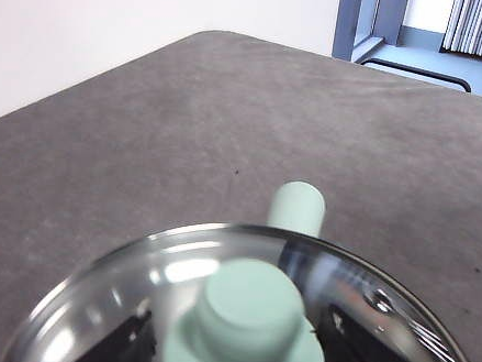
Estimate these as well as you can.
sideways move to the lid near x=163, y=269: Left by 3 centimeters
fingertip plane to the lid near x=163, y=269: 8 centimeters
